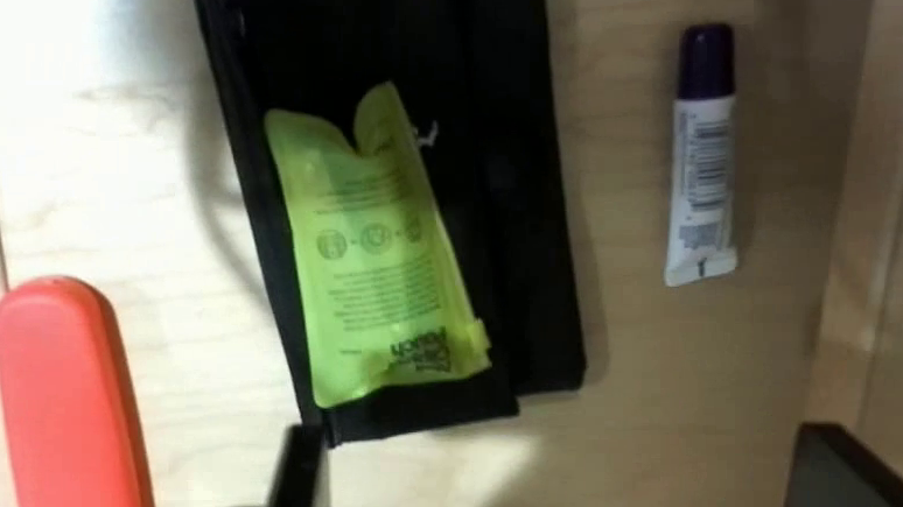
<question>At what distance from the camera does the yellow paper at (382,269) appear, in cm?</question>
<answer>26.6</answer>
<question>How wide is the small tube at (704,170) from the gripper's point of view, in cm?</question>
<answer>1.9</answer>
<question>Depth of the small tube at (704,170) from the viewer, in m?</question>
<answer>0.275</answer>
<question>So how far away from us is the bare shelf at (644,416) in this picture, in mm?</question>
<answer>325</answer>
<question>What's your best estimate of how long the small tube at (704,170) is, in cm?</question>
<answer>8.3</answer>
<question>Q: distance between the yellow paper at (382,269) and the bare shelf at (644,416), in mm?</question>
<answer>124</answer>
